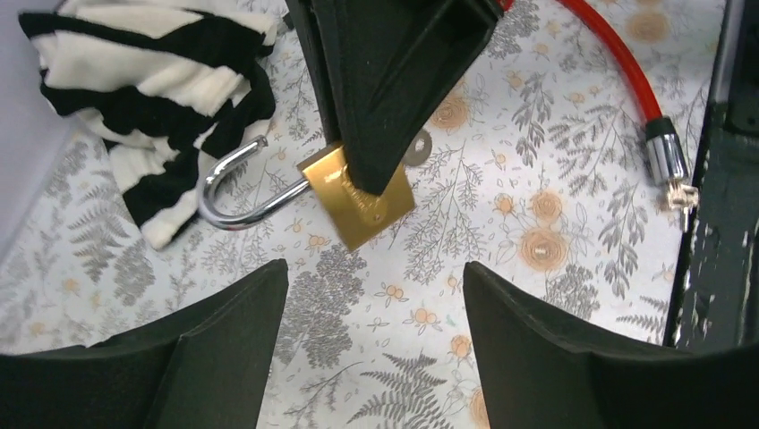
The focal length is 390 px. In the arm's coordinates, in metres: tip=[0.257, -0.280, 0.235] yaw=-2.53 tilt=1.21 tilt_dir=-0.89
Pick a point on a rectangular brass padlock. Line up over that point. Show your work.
Rectangular brass padlock: at (362, 212)
Where the gripper would land: (425, 314)
Error right in the image ≈ -0.007 m
Error up in the image ≈ 0.026 m
Image right, in the arm's axes = (cos(yaw), sin(yaw)) = (cos(-2.53), sin(-2.53)) = (-0.819, -0.574)
Image up, in the arm's axes = (-sin(yaw), cos(yaw)) = (0.574, -0.819)
Move = error right * image right + error up * image up = -0.007 * (-0.819, -0.574) + 0.026 * (0.574, -0.819) = (0.021, -0.017) m
Goal = tip + move = (0.257, -0.280) + (0.021, -0.017) = (0.278, -0.297) m
Distance to move = sqrt(0.021^2 + (-0.017)^2) = 0.027 m
Already lined up (within 0.02 m)? 0.027 >= 0.02, so no
